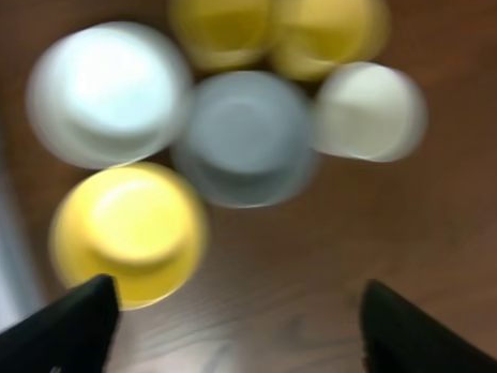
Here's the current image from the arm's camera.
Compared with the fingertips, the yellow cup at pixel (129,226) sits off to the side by 4.1 in to the left.
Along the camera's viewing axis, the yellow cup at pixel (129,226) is 13.2 in out.
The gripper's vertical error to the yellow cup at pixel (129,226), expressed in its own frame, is 4.3 in down.
